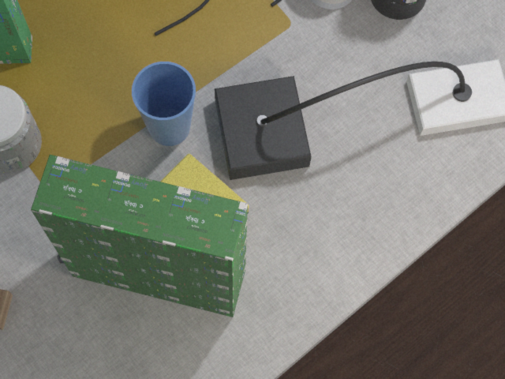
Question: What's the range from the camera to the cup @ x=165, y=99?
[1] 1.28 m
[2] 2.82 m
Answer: [1]

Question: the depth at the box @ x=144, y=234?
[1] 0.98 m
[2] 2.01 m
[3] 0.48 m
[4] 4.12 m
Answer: [1]

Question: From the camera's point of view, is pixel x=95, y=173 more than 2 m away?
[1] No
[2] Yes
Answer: [1]

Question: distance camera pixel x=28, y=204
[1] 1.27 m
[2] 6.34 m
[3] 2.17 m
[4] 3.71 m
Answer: [1]

